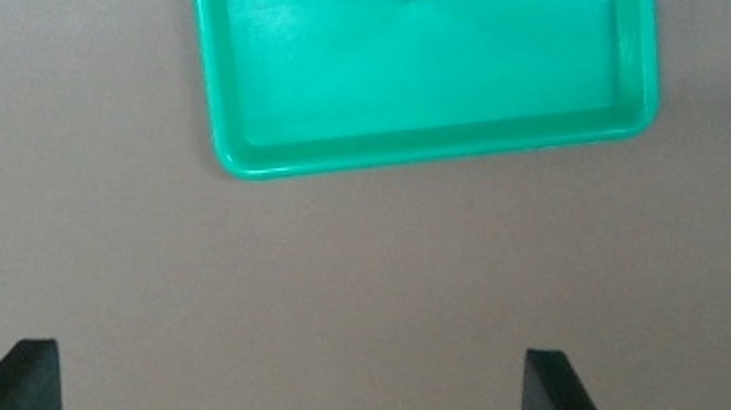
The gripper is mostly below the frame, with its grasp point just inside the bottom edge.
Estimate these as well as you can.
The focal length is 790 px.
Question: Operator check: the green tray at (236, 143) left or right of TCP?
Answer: left

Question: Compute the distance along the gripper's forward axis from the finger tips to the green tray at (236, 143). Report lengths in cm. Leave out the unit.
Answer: 44.1

